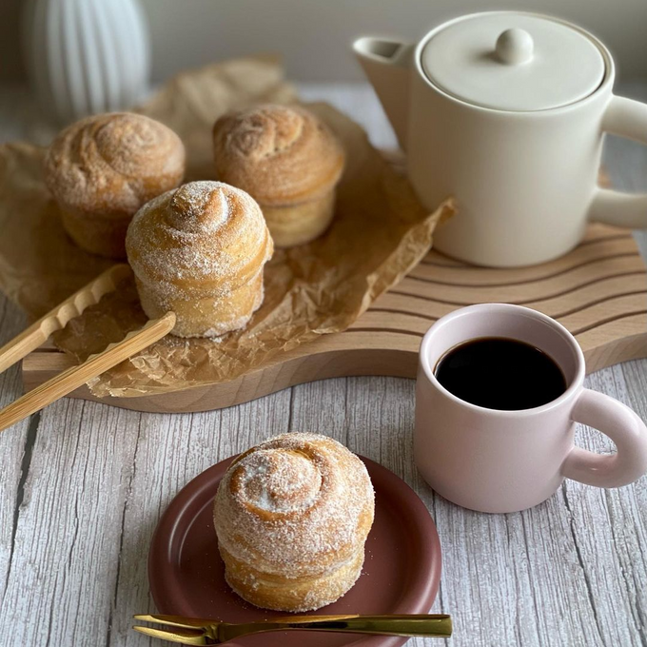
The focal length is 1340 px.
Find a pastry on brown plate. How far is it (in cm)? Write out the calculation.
Pixel: (294, 521)
Opposite edges: (275, 609), (313, 434)
Size in pixels = √((313 − 275)² + (609 − 434)²) = 179 px
Actual size ≈ 8.1 cm
Distance = focal length × actual size ÷ size in pixels = 1340 × 8.1 ÷ 179 = 60.6 cm
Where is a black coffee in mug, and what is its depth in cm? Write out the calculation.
Pixel: (500, 374)
Opposite edges: (436, 365), (565, 382)
Size in pixels = √((565 − 436)² + (382 − 365)²) = 130 px
Actual size ≈ 6.4 cm
Distance = focal length × actual size ÷ size in pixels = 1340 × 6.4 ÷ 130 = 66.0 cm
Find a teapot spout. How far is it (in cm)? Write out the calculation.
Pixel: (388, 77)
Opposite edges: (377, 38), (405, 149)
Size in pixels = √((405 − 377)² + (149 − 38)²) = 114 px
Actual size ≈ 7.0 cm
Distance = focal length × actual size ÷ size in pixels = 1340 × 7.0 ÷ 114 = 82.3 cm
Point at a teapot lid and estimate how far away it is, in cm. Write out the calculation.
Pixel: (514, 61)
Opposite edges: (421, 55), (605, 67)
Size in pixels = √((605 − 421)² + (67 − 55)²) = 184 px
Actual size ≈ 10.3 cm
Distance = focal length × actual size ÷ size in pixels = 1340 × 10.3 ÷ 184 = 75.0 cm
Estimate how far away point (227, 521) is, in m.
0.608
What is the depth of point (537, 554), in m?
0.662
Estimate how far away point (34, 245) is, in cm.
83.0
